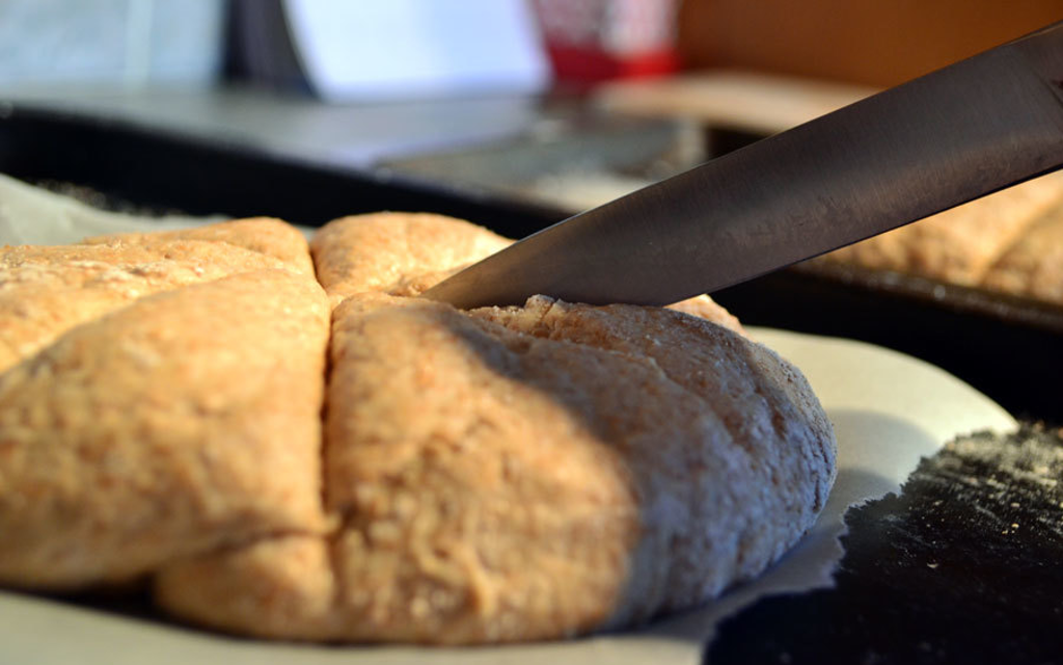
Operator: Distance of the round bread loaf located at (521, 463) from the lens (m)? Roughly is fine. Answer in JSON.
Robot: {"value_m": 0.26}
